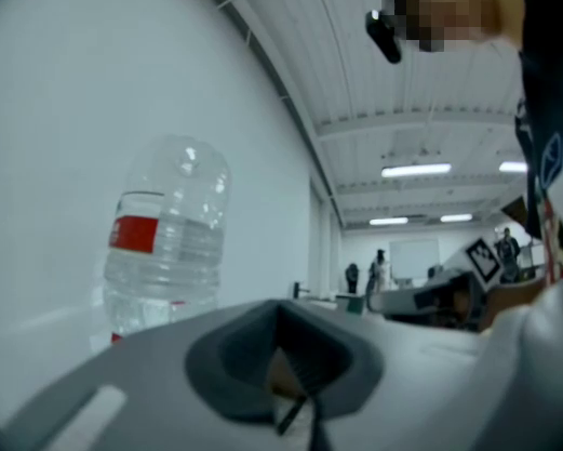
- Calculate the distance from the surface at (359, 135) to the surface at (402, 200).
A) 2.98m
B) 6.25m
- A
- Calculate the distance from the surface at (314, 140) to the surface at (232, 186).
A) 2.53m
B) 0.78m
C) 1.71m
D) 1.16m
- C
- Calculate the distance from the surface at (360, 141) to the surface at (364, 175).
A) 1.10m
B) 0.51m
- A
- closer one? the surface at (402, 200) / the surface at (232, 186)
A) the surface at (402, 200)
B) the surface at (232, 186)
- B
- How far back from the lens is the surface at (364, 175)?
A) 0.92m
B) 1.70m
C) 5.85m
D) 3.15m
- D
